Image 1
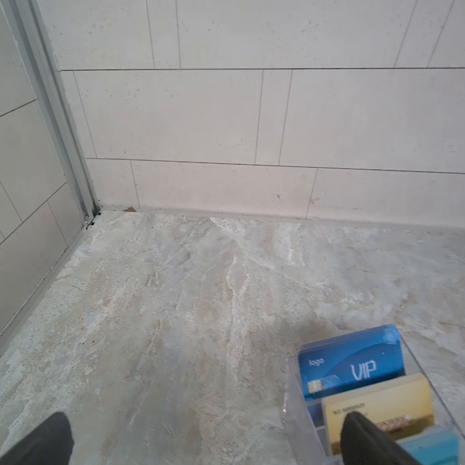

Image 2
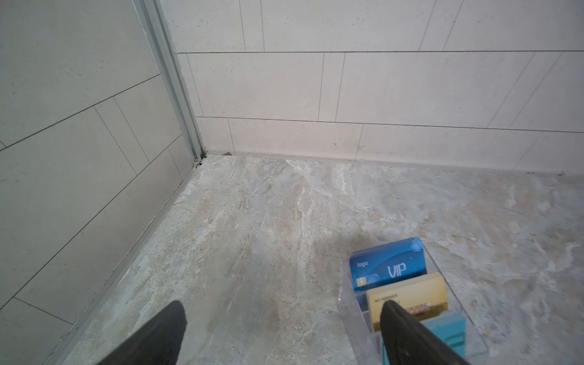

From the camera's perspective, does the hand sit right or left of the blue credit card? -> Left.
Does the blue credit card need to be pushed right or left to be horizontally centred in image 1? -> Left.
